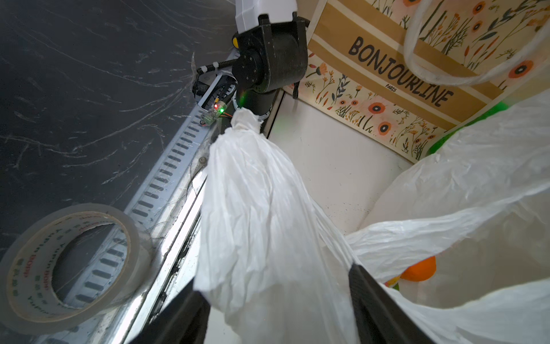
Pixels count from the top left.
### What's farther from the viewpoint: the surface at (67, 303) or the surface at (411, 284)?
The surface at (411, 284).

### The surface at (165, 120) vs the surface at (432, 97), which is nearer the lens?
The surface at (165, 120).

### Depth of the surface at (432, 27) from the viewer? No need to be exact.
Around 0.29 metres.

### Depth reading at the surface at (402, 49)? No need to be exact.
Around 0.31 metres.

